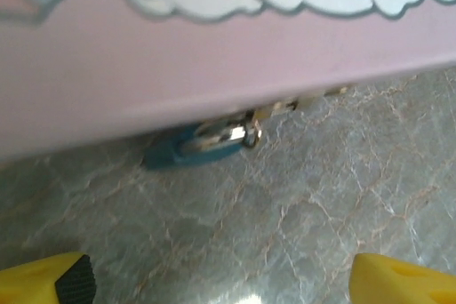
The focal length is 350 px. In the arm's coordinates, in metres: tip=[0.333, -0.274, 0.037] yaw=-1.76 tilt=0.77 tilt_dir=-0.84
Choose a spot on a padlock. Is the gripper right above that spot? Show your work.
Padlock: at (188, 148)
Going straight down, the gripper lands at: (183, 255)
Error right in the image ≈ -0.013 m
Error up in the image ≈ 0.031 m
Image right, in the arm's axes = (cos(yaw), sin(yaw)) = (cos(-1.76), sin(-1.76)) = (-0.188, -0.982)
Image up, in the arm's axes = (-sin(yaw), cos(yaw)) = (0.982, -0.188)
Move = error right × image right + error up × image up = -0.013 × (-0.188, -0.982) + 0.031 × (0.982, -0.188) = (0.033, 0.007) m
Goal = tip + move = (0.333, -0.274) + (0.033, 0.007) = (0.366, -0.267) m
Distance to move = √(0.033² + 0.007²) = 0.034 m
Lined up (within 0.02 m)? 0.034 ≥ 0.02, so no
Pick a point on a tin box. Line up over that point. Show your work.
Tin box: at (203, 60)
Going straight down, the gripper lands at: (183, 255)
Error right in the image ≈ -0.030 m (measured parallel to the ground, though from here the point appears right of the landing spot)
Error up in the image ≈ 0.036 m
Image right, in the arm's axes = (cos(yaw), sin(yaw)) = (cos(-1.76), sin(-1.76)) = (-0.188, -0.982)
Image up, in the arm's axes = (-sin(yaw), cos(yaw)) = (0.982, -0.188)
Move = error right × image right + error up × image up = -0.030 × (-0.188, -0.982) + 0.036 × (0.982, -0.188) = (0.041, 0.023) m
Goal = tip + move = (0.333, -0.274) + (0.041, 0.023) = (0.374, -0.251) m
Distance to move = √(0.041² + 0.023²) = 0.047 m
Lined up already (within 0.02 m)? 0.047 ≥ 0.02, so no
